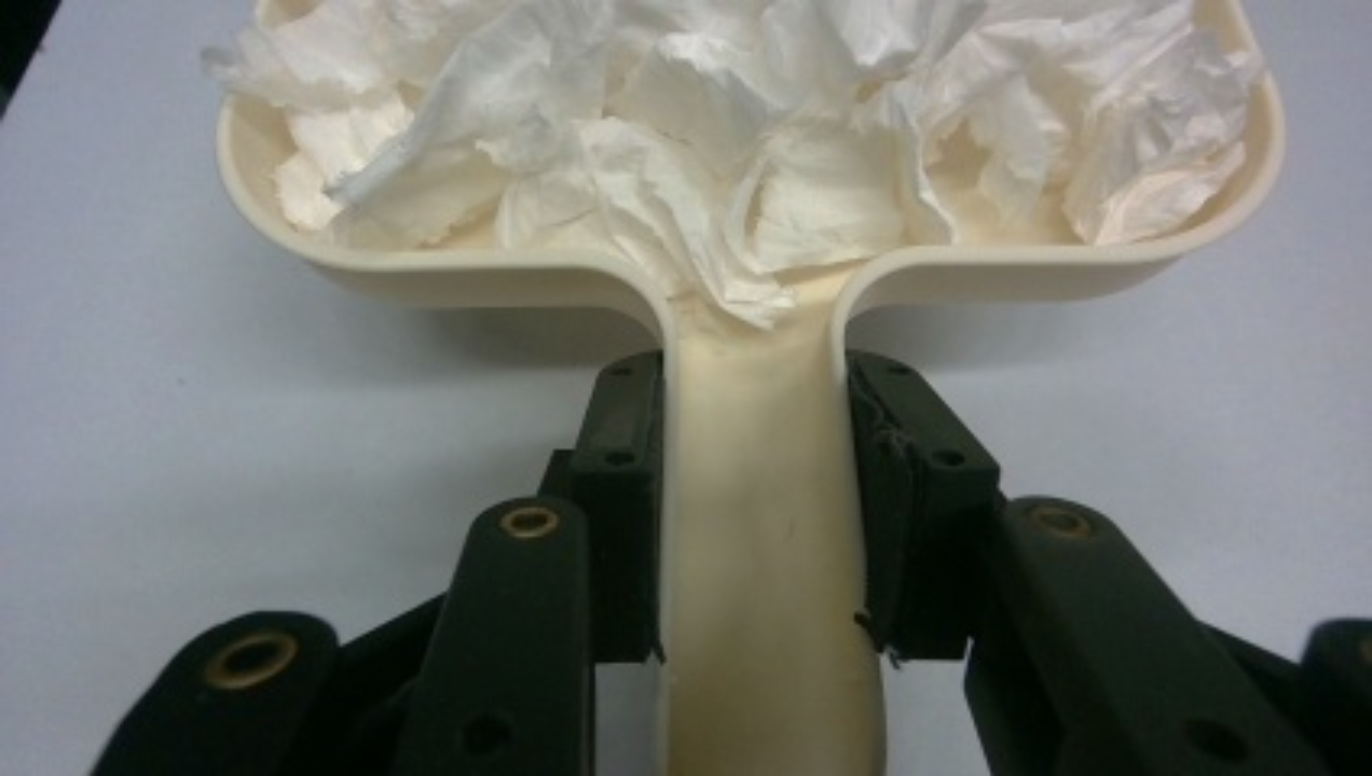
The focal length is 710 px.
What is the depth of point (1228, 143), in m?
0.102
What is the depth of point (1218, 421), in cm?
16.5
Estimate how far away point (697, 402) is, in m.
0.102
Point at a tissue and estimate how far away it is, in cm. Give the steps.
Position in the image: (707, 137)
Endpoints: (286, 163), (1240, 163)
Apparent span = 1240 − 286 = 954 px
Physical span ≈ 15.2 cm
Depth = focal length × physical span ÷ apparent span = 710 × 15.2 ÷ 954 = 11.3 cm
